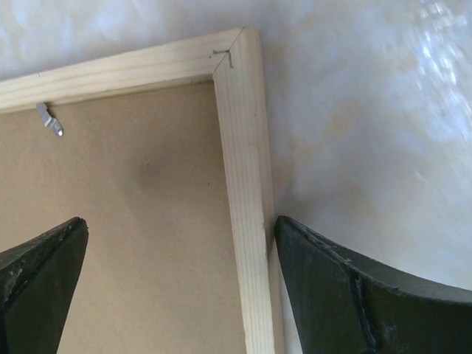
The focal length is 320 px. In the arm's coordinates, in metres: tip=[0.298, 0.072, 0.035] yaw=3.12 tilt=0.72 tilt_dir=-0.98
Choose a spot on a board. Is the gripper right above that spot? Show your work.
Board: at (120, 192)
Where the gripper would land: (196, 210)
Offset right in the picture ~ -0.047 m
Offset up in the picture ~ 0.003 m
Picture right, in the arm's axes = (cos(yaw), sin(yaw)) = (cos(3.12), sin(3.12)) = (-1.000, 0.022)
Picture up, in the arm's axes = (-sin(yaw), cos(yaw)) = (-0.022, -1.000)
Move = offset right * picture right + offset up * picture up = -0.047 * (-1.000, 0.022) + 0.003 * (-0.022, -1.000) = (0.047, -0.004) m
Goal = tip + move = (0.298, 0.072) + (0.047, -0.004) = (0.345, 0.068) m
Distance to move = sqrt(0.047**2 + (-0.004)**2) = 0.047 m
Lined up (within 0.02 m)? 0.047 >= 0.02, so no
